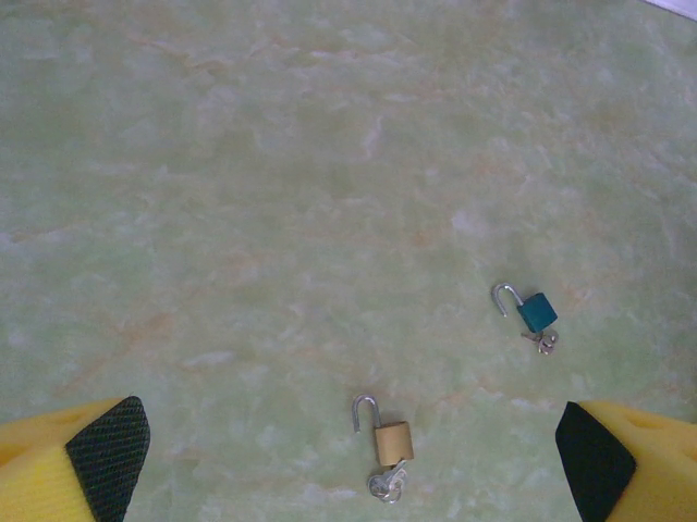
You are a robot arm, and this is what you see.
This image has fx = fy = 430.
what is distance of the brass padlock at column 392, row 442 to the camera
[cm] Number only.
29
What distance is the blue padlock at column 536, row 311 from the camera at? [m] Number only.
0.34
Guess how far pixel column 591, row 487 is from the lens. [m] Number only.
0.08
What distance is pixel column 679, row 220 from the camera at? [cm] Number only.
42
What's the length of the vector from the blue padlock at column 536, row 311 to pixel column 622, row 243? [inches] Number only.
5
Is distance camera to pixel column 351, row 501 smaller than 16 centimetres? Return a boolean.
False
